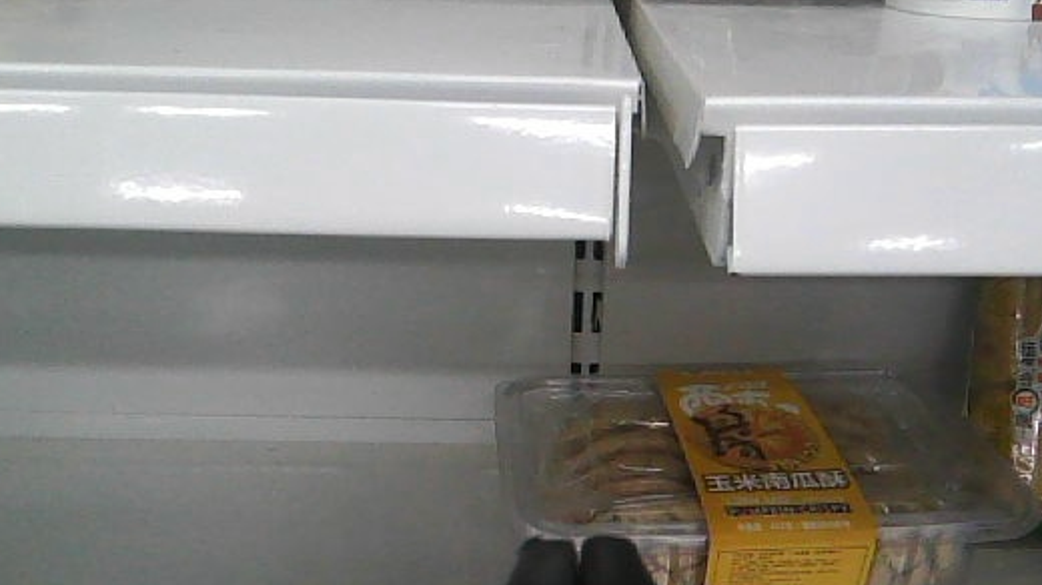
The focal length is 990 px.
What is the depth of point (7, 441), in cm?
63.8
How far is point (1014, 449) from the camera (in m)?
0.549
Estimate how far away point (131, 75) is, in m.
0.211
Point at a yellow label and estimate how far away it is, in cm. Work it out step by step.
Position in the image: (788, 513)
Edge pixels: (707, 518), (860, 494)
Apparent span = sqrt((860 - 707)^2 + (518 - 494)^2) = 155 px
True span: about 7.0 cm
Distance from the camera = focal length * true span / apparent span = 990 * 7.0 / 155 = 44.7 cm
